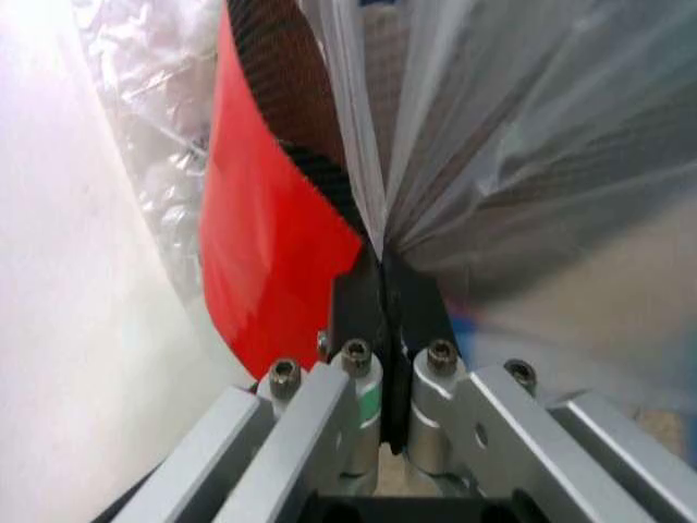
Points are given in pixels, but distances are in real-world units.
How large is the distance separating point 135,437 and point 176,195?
0.767 feet

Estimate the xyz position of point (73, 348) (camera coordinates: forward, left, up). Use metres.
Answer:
(0.360, 0.281, -0.067)

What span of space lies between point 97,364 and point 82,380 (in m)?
0.018

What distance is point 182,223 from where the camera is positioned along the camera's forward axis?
0.354 meters

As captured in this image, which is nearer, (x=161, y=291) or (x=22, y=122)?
(x=22, y=122)

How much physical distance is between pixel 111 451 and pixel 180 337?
0.122 metres

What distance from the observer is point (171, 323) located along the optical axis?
41.4 cm

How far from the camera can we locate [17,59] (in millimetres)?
293

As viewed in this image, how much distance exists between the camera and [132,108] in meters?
0.315

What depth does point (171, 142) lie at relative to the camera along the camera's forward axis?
1.105 feet

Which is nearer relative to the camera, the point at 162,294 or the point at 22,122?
the point at 22,122

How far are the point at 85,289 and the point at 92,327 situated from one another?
1.27 inches

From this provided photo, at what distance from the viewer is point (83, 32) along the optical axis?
0.288 metres

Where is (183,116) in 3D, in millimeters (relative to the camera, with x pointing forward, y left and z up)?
(340, 158, 106)

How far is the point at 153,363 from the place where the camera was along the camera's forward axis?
411 mm

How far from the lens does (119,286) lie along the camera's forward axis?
1.224 feet

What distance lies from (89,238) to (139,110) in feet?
0.370

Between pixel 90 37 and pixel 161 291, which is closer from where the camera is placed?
pixel 90 37

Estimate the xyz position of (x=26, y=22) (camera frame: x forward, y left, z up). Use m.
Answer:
(0.292, 0.266, 0.149)

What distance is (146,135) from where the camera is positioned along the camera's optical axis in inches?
12.80
